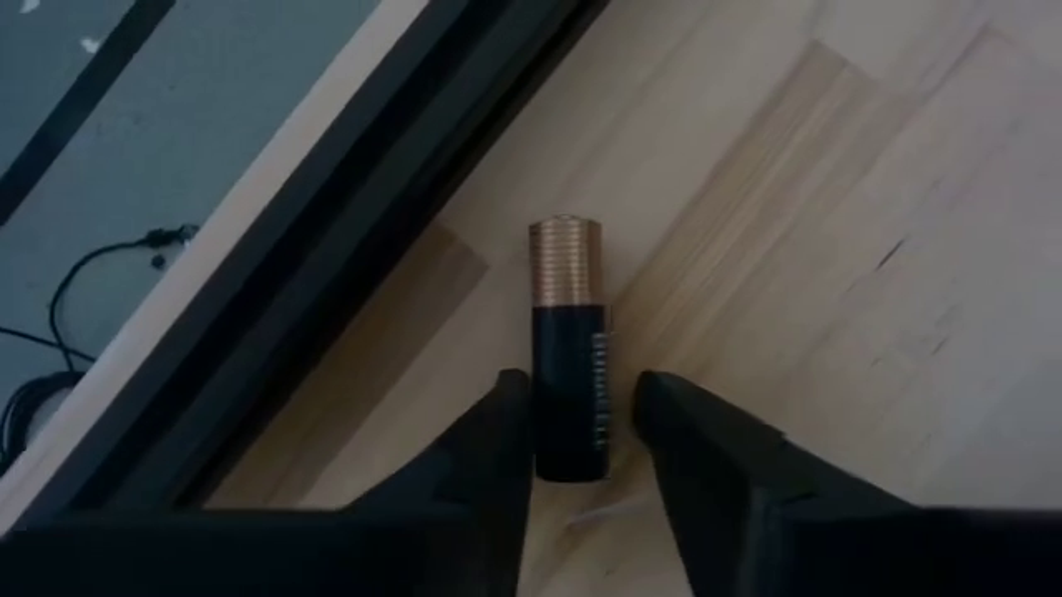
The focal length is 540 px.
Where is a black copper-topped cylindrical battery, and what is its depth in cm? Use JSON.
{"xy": [569, 349], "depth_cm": 9.3}
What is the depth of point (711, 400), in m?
0.09
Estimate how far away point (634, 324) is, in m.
0.10
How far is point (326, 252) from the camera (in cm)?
9.4
